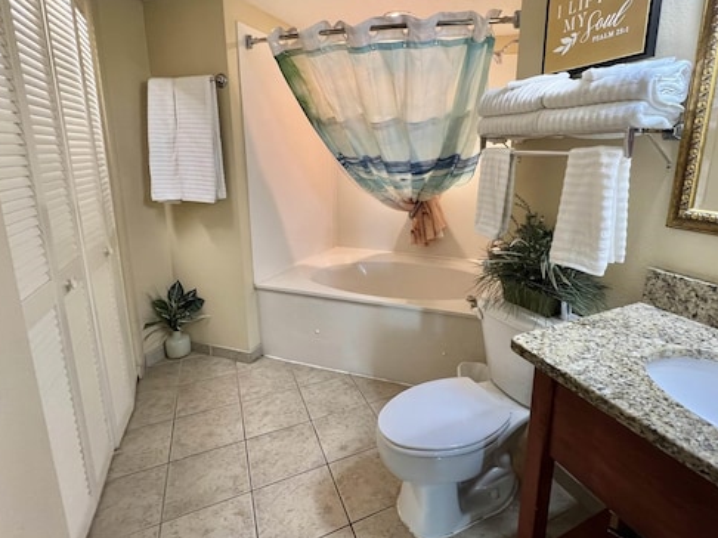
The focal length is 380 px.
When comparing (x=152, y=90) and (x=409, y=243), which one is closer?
(x=152, y=90)

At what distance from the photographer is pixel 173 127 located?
2.12m

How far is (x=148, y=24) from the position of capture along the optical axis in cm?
212

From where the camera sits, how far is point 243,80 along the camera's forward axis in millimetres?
2105

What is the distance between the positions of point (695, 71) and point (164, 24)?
241 centimetres

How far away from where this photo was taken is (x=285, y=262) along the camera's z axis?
2.71m

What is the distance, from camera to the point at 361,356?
230cm

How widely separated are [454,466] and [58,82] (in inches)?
73.6

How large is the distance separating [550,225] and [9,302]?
1607 millimetres

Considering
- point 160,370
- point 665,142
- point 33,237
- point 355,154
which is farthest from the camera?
point 160,370

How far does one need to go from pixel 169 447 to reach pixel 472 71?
2.17 meters

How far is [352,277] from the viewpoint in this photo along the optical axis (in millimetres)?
2942

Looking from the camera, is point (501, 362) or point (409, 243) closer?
point (501, 362)

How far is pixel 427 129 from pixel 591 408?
1416 mm

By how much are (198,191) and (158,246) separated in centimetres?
51

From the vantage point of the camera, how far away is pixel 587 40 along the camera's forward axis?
1119 millimetres

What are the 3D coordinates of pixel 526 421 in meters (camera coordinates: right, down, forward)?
(0.59, 0.53, 1.32)

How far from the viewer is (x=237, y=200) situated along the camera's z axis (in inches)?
87.6

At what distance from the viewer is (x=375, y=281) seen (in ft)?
9.85

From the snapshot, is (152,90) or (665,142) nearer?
(665,142)

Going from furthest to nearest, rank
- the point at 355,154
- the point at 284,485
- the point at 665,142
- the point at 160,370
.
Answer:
the point at 160,370 → the point at 355,154 → the point at 284,485 → the point at 665,142

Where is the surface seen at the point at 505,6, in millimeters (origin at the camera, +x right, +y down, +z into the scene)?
(796, -1419, 1860)

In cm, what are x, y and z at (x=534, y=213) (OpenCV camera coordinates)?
(71, -22, 144)
